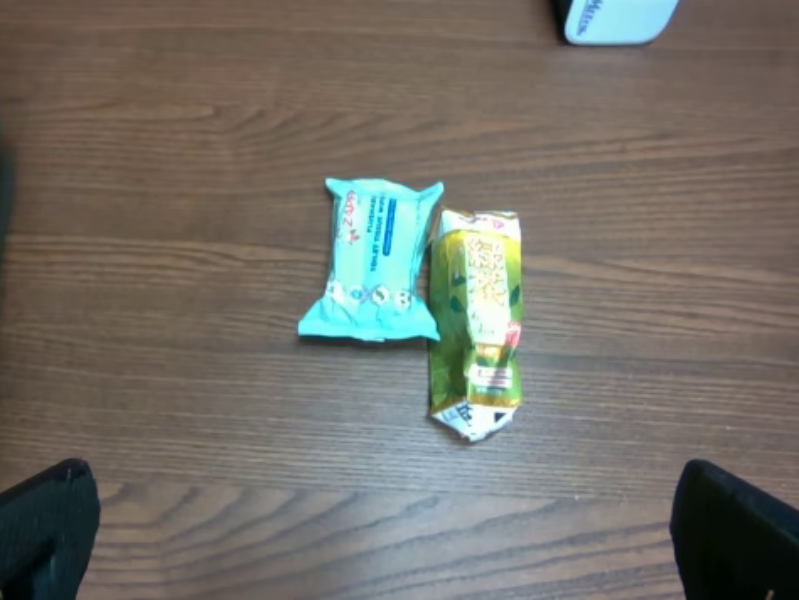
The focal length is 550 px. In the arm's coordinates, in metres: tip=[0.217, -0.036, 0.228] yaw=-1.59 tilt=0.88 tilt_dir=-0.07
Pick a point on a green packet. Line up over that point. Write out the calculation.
Green packet: pixel (477, 302)
Spot straight below the gripper: (347, 529)
Gap right in the picture ≈ 0.072 m
Gap up in the picture ≈ 0.121 m
Picture right, in the arm's axes = (cos(yaw), sin(yaw)) = (cos(-1.59), sin(-1.59)) = (-0.019, -1.000)
Picture up, in the arm's axes = (-sin(yaw), cos(yaw)) = (1.000, -0.019)
Move = gap right · picture right + gap up · picture up = 0.072 · (-0.019, -1.000) + 0.121 · (1.000, -0.019) = (0.120, -0.074) m
New position = tip + move = (0.217, -0.036) + (0.120, -0.074) = (0.337, -0.110) m
Length of the move = √(0.120² + (-0.074)²) = 0.141 m
Lined up to begin with (within 0.02 m)? 0.141 ≥ 0.02, so no
